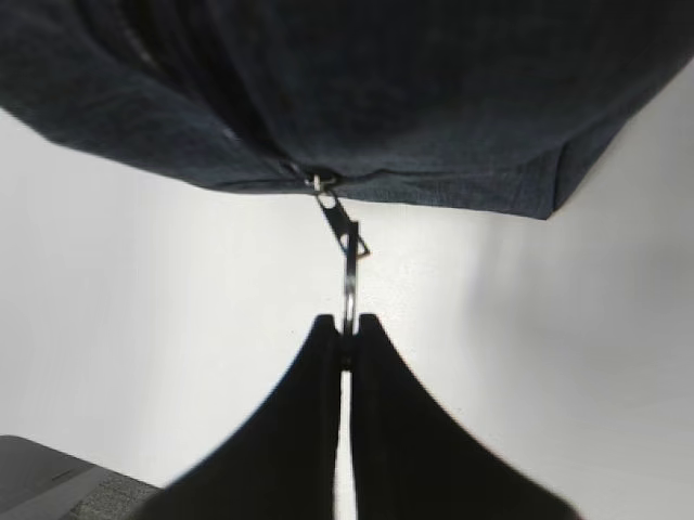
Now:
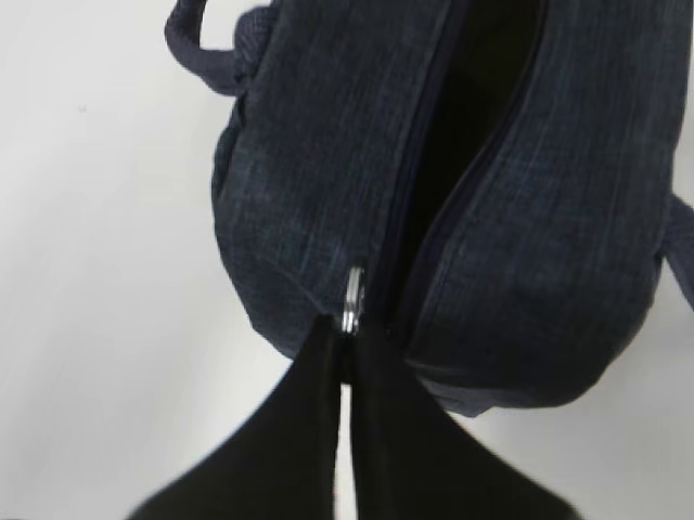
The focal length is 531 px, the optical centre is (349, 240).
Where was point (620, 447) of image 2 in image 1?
out of view
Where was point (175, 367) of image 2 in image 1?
[118, 256]
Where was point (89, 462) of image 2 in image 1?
[53, 392]
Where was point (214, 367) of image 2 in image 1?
[166, 246]
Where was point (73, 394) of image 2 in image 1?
[11, 314]
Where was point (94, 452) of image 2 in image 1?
[55, 379]
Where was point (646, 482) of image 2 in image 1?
out of view
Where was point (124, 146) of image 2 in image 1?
out of view
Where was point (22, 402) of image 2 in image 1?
out of view
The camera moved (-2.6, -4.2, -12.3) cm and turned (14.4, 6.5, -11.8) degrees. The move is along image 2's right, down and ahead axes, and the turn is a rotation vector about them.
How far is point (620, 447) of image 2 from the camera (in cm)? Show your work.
Same point in image 1: out of view, so can't triangulate
Depth: about 28.8 cm
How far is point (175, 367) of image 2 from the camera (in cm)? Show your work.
Same point in image 1: (118, 256)
Lens distortion: small
Without the rotation = (118, 256) rotated by (-14.4, -6.5, 11.8) degrees = (22, 338)
Disparity in x = 22 - 175 = -153 px
Pixels from centre = 22 - 349 = -327 px
Depth = (focal length * move right - pixels from centre * move ahead) / disparity = (531 * (-2.6) - (-327) * (-12.3)) / (-153) = (-1380.6 - 4022.1) / (-153) = -5402.7 / (-153) = 35.3 cm
